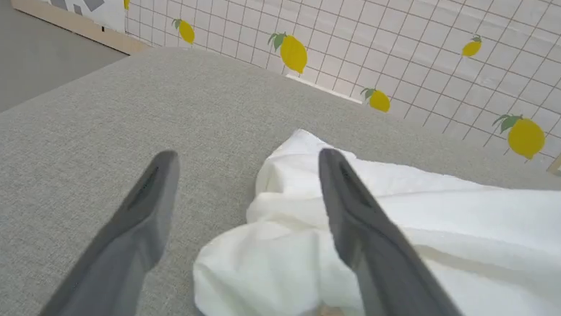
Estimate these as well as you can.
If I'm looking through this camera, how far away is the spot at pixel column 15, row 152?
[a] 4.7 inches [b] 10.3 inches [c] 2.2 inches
b
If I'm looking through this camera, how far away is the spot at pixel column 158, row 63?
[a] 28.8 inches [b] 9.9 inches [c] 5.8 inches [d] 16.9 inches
d
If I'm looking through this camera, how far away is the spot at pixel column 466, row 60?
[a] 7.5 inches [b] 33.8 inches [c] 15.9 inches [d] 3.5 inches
b
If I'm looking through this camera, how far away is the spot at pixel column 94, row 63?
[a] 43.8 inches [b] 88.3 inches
a
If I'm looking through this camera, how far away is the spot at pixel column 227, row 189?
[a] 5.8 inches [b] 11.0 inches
b
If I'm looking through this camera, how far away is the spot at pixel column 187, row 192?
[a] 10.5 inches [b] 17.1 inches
a
